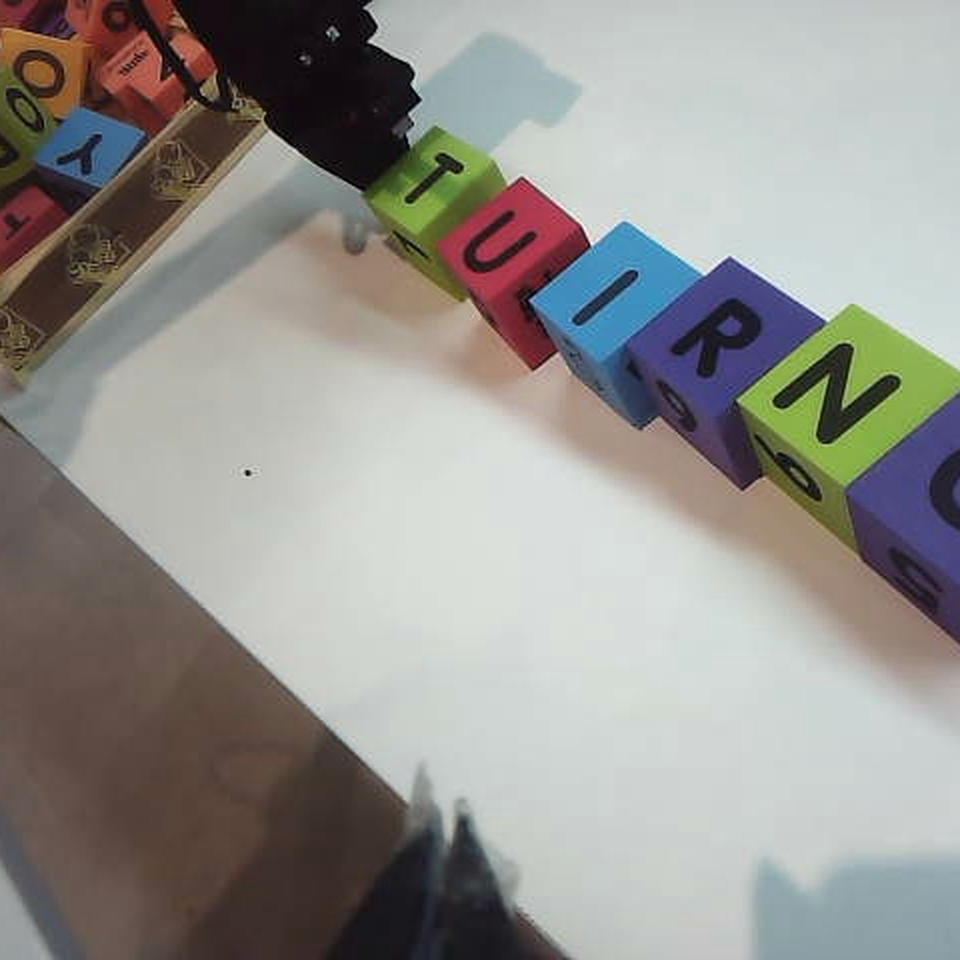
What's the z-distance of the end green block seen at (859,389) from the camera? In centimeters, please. 28.3 cm
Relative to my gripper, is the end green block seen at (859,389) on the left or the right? right
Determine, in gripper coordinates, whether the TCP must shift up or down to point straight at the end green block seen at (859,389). down
